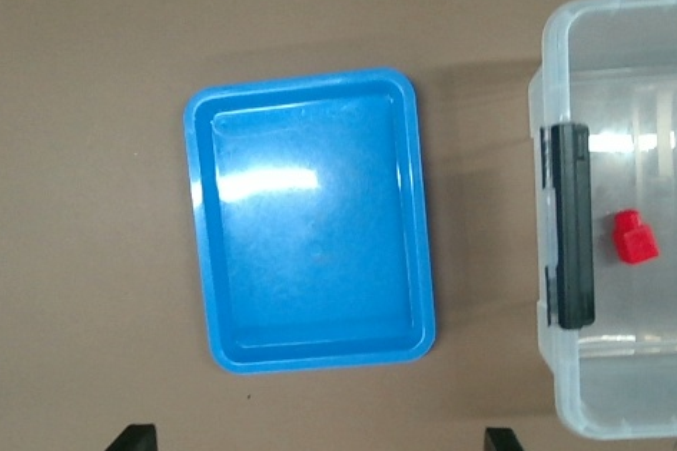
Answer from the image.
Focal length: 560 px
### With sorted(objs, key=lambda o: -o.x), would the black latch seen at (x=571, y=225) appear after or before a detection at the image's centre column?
before

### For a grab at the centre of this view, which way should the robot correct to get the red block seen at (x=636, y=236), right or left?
right

